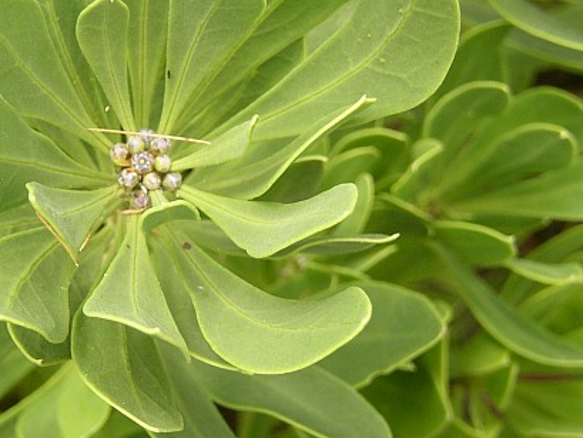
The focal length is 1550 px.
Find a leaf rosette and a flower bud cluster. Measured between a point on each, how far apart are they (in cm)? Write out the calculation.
Leaf rosette: pixel (168, 73), depth: about 39.5 cm
Flower bud cluster: pixel (144, 167), depth: about 39.8 cm
Difference across the image: about 2.5 cm
Depth difference = 39.8 - 39.5 = 0.3 cm
Total distance = sqrt(difference across the image^2 + depth difference^2) = sqrt(2.5^2 + 0.3^2) = 2.5 cm
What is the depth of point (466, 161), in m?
0.52
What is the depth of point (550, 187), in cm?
51.6
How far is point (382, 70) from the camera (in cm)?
37.9
